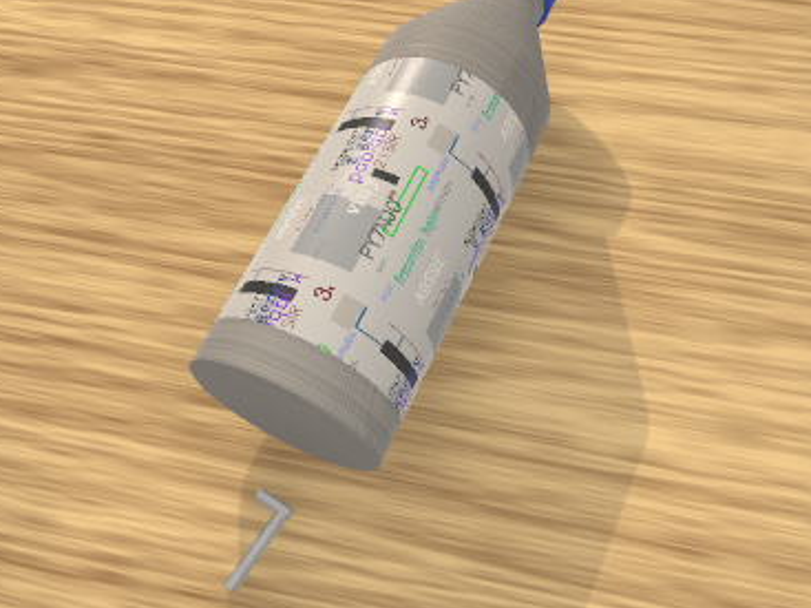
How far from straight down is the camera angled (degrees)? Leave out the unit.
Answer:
27
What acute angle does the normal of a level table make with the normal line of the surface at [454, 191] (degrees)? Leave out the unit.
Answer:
37
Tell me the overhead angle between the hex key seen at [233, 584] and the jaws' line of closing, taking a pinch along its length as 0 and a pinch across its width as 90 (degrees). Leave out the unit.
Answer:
55
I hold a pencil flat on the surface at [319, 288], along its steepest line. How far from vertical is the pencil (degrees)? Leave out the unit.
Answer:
90
